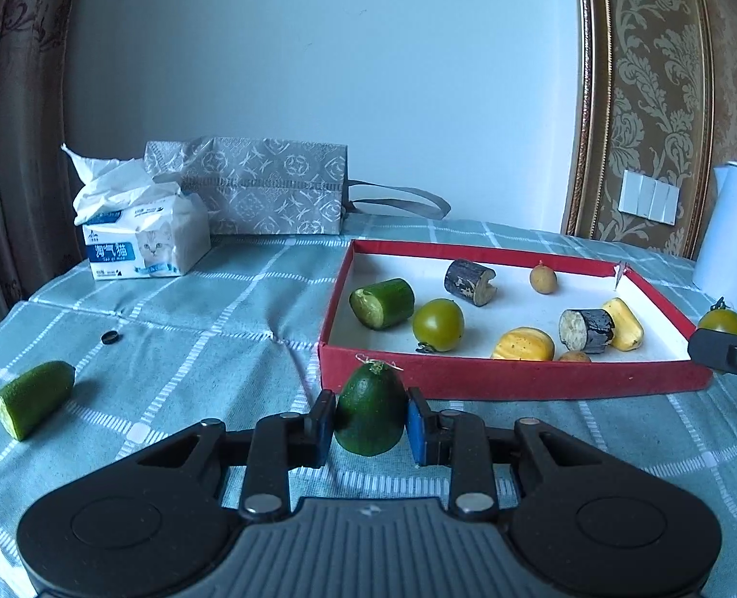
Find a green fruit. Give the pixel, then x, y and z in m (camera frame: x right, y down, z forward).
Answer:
(370,410), at (0.001, 0.041, 0.127)

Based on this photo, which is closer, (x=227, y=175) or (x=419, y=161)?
(x=227, y=175)

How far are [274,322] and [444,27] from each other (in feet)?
2.203

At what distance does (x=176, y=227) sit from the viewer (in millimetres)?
325

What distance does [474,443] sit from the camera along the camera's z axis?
8.2 centimetres

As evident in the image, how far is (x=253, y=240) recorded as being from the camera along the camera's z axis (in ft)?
1.475

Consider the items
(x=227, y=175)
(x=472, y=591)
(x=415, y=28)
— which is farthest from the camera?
(x=415, y=28)

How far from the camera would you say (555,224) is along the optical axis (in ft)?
2.164

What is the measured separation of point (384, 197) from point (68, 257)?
883 millimetres

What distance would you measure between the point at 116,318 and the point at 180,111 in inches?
25.24

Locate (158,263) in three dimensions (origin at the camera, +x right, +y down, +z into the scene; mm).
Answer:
(-222, -39, 336)

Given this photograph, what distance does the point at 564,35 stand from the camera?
1.660 ft

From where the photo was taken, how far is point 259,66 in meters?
0.623

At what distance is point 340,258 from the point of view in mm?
401

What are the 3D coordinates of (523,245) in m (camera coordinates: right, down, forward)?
(0.225, -0.079, 0.487)

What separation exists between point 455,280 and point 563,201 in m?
0.486

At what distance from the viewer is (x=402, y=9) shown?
21.66 inches

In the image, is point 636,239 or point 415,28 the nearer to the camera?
point 415,28
